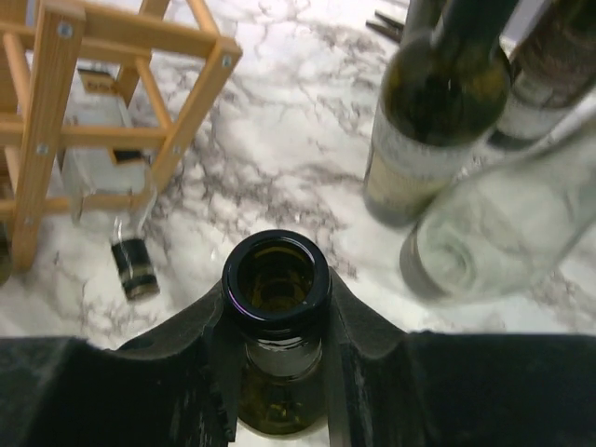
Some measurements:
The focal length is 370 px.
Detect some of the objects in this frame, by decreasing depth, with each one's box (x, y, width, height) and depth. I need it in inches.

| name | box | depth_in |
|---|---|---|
| clear glass bottle | [59, 69, 100, 232] | 13.2 |
| clear glass bottle | [488, 0, 108, 151] | 10.9 |
| wooden rack | [0, 0, 241, 270] | 8.2 |
| clear glass bottle | [364, 0, 153, 226] | 7.5 |
| clear glass bottle | [400, 118, 196, 184] | 7.3 |
| clear glass bottle | [222, 230, 109, 207] | 5.3 |

